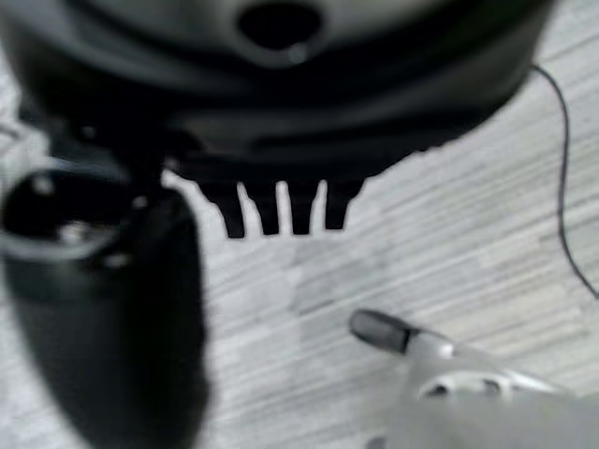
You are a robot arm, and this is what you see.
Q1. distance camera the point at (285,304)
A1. 67.7 cm

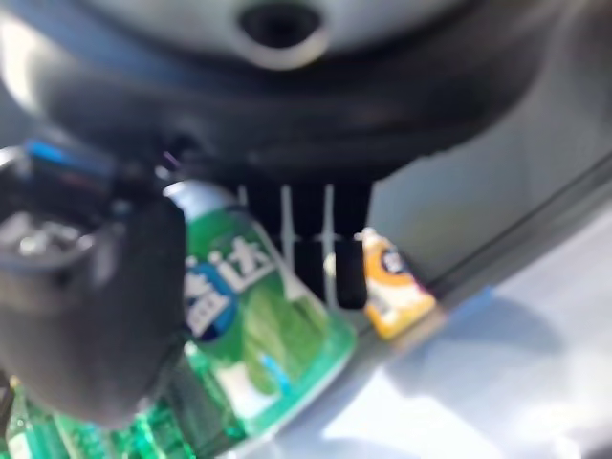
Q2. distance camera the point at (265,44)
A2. 4.4 cm

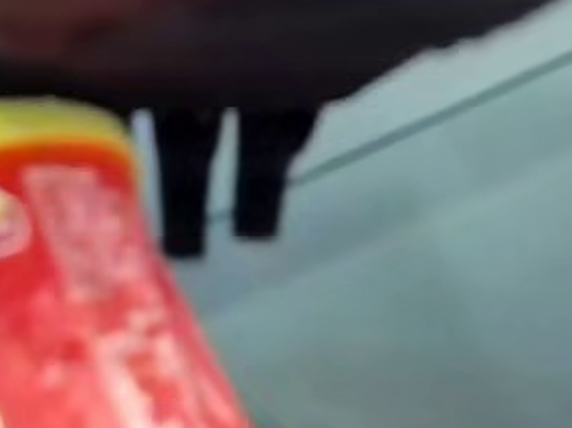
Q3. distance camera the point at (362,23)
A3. 6.6 cm

